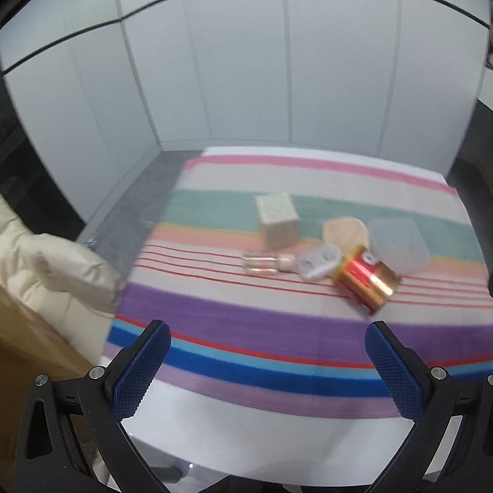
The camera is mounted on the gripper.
the beige cube box width (real) (centimetres) = 4.8
true length of the beige cube box (centimetres) = 6.9
viewer distance to the beige cube box (centimetres) = 27.1
the striped cloth camera depth (centimetres) = 23.9
